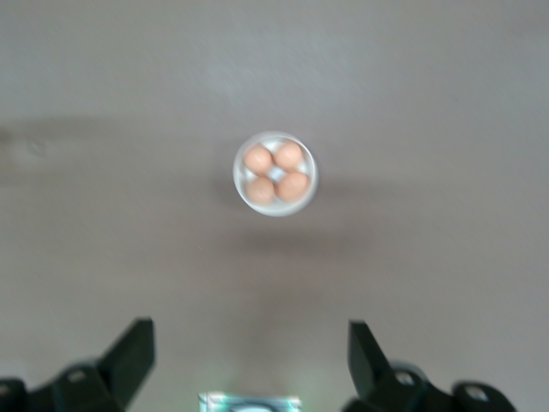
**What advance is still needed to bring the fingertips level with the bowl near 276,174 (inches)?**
Roughly 13.9 inches.

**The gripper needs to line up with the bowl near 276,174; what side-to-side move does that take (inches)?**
About 0.6 inches right.

